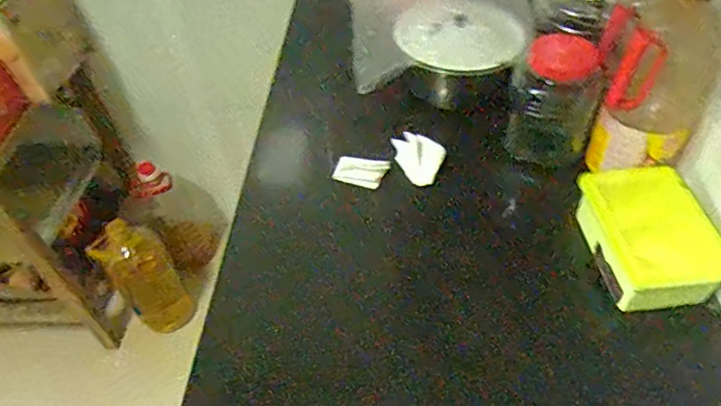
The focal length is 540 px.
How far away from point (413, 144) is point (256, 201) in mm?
281

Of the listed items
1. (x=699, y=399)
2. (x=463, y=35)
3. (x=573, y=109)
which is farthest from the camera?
(x=463, y=35)

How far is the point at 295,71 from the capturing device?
2.324 feet

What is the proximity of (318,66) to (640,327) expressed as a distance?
51.2 centimetres

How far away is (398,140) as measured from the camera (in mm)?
789

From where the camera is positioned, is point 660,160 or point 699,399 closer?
point 699,399

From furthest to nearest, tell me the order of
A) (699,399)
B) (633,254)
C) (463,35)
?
1. (463,35)
2. (633,254)
3. (699,399)

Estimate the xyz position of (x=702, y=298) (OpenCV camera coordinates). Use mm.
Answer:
(379, 106, 570)

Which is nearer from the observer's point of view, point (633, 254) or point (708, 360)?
point (708, 360)

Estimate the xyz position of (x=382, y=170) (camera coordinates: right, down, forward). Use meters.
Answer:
(0.031, -0.045, 0.761)

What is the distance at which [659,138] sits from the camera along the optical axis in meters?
0.64

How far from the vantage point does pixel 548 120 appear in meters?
0.72

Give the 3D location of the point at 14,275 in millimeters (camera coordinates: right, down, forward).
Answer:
(-274, 58, 447)

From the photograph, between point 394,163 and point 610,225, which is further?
point 394,163

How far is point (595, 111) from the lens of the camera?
2.321 feet

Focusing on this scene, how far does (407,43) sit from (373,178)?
0.20 m

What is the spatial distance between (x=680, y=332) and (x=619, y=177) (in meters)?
0.19

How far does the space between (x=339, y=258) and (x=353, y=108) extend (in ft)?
0.89

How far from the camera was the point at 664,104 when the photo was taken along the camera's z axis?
2.038ft

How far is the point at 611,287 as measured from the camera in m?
0.60

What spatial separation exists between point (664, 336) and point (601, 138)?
25.9 cm

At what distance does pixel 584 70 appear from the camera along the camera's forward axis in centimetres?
69.6

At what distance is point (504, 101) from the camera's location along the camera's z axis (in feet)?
2.45
